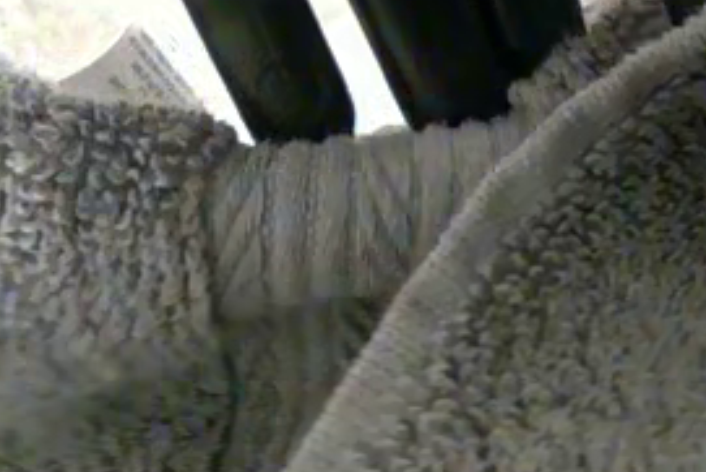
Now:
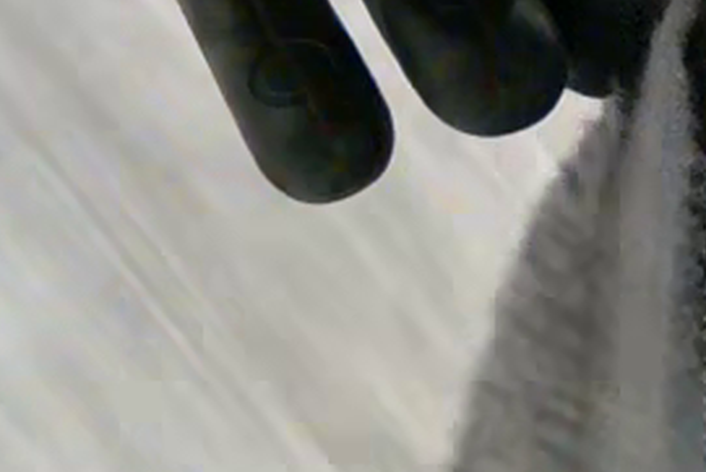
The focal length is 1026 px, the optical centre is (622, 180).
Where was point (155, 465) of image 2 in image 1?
out of view
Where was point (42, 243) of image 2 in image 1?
out of view
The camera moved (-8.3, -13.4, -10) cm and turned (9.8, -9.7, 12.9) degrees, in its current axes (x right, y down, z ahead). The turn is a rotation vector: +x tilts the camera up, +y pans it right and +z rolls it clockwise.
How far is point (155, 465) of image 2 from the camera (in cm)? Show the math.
Same point in image 1: out of view, so can't triangulate
Depth by eye ≈ 54.5 cm
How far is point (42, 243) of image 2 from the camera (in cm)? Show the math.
Same point in image 1: out of view, so can't triangulate
Depth by eye ≈ 54.2 cm
